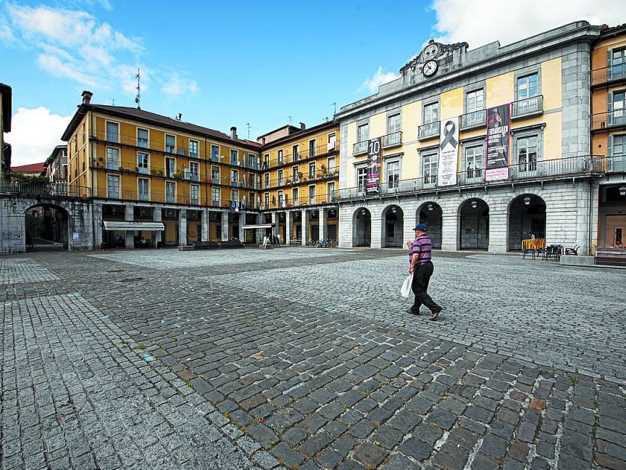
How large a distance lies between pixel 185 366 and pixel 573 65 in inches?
1084

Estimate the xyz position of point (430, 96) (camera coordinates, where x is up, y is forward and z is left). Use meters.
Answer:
(11.81, 26.38, -10.06)

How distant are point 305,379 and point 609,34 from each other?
94.1 feet

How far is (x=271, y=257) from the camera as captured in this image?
60.3 ft

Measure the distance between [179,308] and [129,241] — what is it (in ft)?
100

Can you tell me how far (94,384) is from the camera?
9.81 feet

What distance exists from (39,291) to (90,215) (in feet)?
85.7

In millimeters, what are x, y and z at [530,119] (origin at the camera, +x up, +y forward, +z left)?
(8113, 21684, -15276)

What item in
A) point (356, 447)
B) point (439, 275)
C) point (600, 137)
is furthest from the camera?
point (600, 137)

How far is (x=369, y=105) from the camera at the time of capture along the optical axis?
3040cm

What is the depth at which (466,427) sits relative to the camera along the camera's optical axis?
2.38 m

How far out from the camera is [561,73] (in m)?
20.4

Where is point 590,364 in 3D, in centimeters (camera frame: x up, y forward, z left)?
(-144, 345, -309)

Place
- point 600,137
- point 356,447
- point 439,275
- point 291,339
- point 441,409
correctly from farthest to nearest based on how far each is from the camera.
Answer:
point 600,137
point 439,275
point 291,339
point 441,409
point 356,447

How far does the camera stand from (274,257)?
18.4m

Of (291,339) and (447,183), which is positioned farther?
(447,183)

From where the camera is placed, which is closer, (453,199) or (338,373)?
(338,373)

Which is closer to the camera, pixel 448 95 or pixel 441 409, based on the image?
pixel 441 409

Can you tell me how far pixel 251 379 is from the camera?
10.2 ft

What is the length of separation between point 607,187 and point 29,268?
3384 cm

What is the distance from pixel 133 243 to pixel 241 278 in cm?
2845

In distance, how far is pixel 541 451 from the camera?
212 cm

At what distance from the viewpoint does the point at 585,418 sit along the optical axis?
248 centimetres
